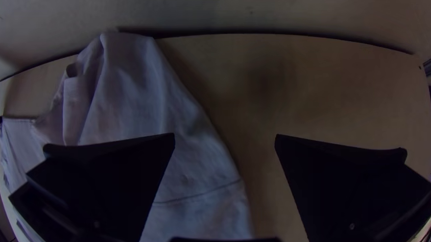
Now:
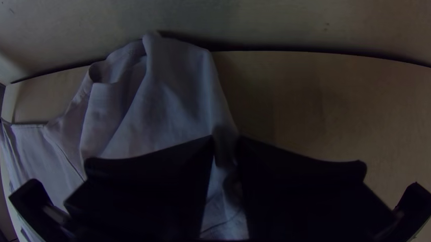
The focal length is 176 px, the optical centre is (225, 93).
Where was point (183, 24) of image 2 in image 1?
[127, 20]
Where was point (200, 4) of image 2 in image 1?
[135, 3]
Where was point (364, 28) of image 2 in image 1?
[293, 7]
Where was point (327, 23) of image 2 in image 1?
[249, 6]
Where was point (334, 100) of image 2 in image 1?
[253, 77]
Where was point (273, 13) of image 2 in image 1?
[194, 3]
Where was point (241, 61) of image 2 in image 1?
[170, 46]
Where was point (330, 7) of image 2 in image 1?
out of view
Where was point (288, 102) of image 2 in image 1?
[205, 79]
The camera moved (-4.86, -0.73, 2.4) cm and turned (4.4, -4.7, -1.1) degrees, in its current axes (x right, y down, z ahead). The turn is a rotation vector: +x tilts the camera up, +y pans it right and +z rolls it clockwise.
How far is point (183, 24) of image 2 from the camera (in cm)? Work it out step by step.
In image 1: (127, 20)
Lens distortion: too large to triangulate
Depth by eye ≈ 13.0 cm
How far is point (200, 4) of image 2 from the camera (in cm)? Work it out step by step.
In image 1: (135, 3)
Lens distortion: too large to triangulate
Depth by eye ≈ 11.1 cm
